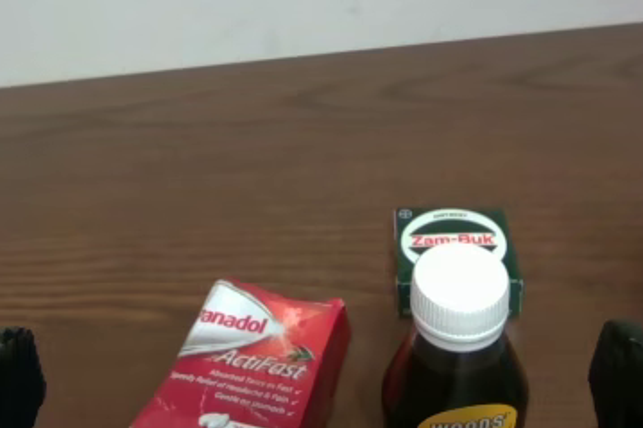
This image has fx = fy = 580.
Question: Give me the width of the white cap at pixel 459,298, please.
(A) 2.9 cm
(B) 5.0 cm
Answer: (A) 2.9 cm

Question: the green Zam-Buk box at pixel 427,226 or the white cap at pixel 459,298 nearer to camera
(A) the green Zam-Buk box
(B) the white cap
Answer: (B) the white cap

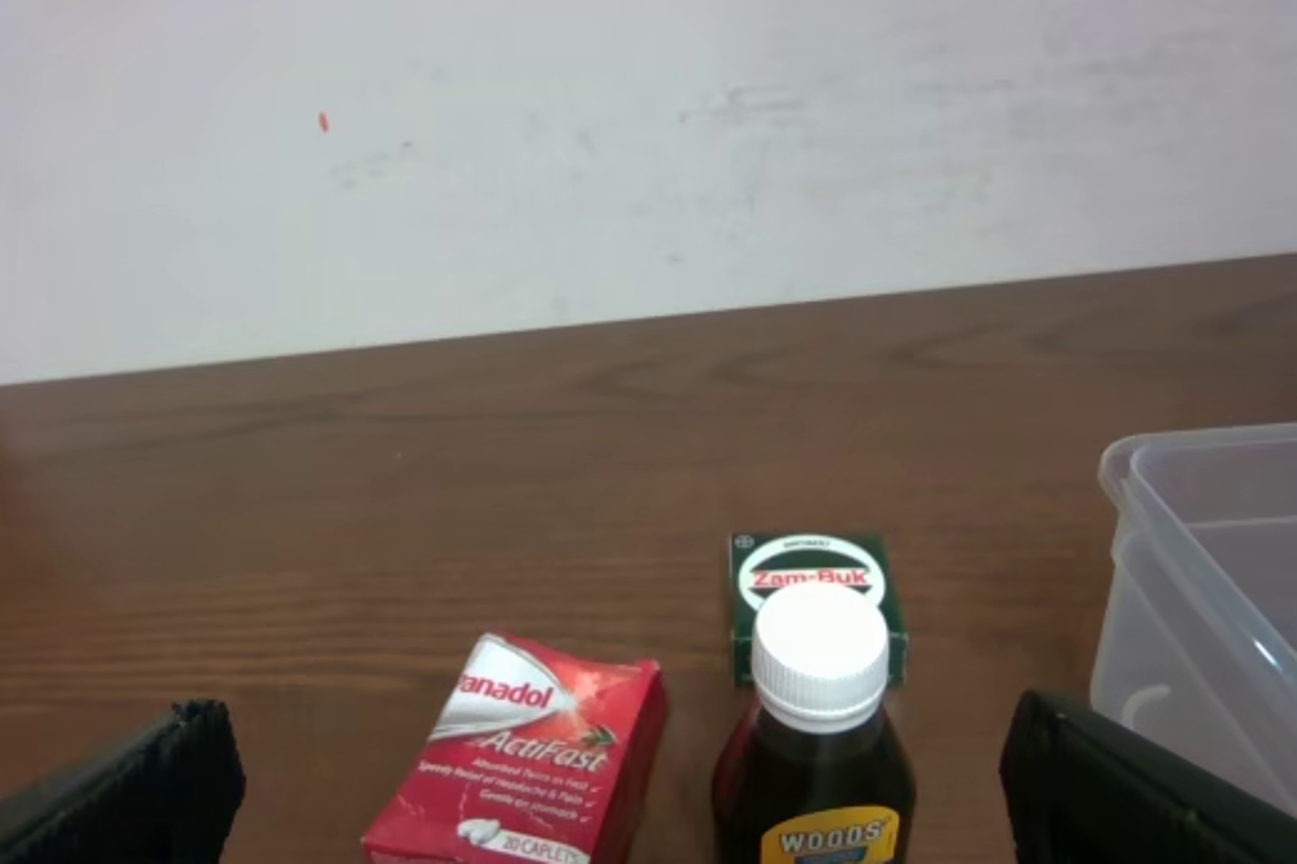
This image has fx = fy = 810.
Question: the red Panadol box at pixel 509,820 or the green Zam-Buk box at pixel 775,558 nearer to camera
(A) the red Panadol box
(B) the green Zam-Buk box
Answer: (A) the red Panadol box

